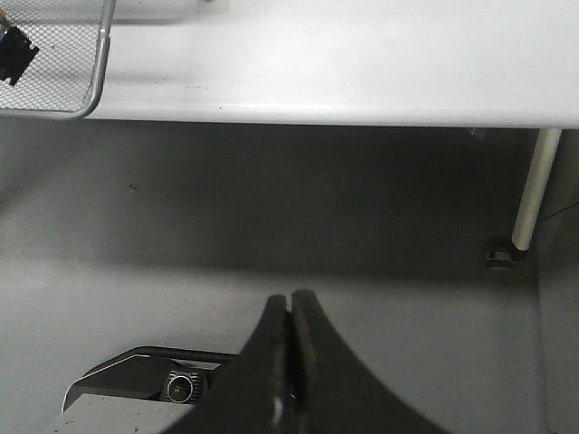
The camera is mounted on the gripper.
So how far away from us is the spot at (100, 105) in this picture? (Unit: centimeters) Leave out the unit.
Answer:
39.4
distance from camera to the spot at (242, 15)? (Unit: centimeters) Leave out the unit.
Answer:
40.5
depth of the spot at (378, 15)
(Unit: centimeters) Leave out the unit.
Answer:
39.2
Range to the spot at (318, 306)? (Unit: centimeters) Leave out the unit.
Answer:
10.3
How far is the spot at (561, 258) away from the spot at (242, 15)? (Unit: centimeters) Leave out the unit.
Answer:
72.8
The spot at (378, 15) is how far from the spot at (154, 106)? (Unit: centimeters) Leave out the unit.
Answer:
21.2
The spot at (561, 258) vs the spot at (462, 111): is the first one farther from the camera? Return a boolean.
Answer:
True
